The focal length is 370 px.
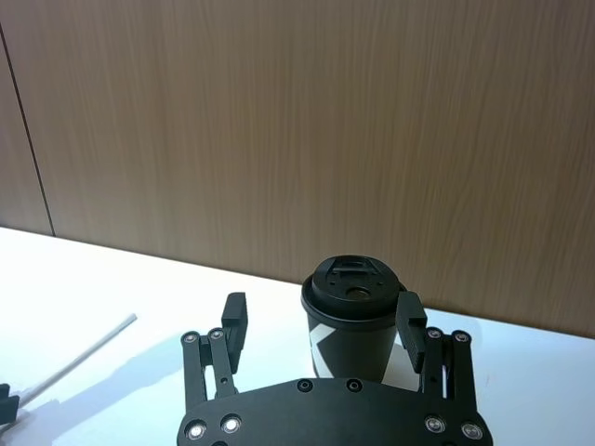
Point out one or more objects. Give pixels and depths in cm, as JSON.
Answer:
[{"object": "cup", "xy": [351, 334], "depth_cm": 27.5}]

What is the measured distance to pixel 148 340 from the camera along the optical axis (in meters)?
0.393

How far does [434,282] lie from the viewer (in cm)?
43.9

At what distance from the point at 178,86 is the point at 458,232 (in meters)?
0.377

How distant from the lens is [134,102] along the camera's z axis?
0.477 metres

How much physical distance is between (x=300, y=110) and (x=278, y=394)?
0.351 meters

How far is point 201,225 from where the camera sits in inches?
20.37

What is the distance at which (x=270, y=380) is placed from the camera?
0.343m

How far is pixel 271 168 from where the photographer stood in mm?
452

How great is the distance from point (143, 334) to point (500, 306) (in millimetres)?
409

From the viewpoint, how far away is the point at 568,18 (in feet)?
1.018

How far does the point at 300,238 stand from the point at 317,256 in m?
0.033

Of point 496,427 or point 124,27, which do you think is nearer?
point 496,427

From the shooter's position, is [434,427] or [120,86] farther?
[120,86]

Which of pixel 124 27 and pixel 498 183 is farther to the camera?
pixel 124 27

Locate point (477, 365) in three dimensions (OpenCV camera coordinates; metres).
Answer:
(0.178, 0.142, 0.361)

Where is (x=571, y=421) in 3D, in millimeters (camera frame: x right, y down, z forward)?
(229, 167, 305)

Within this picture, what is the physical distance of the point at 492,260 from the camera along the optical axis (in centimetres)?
40.8
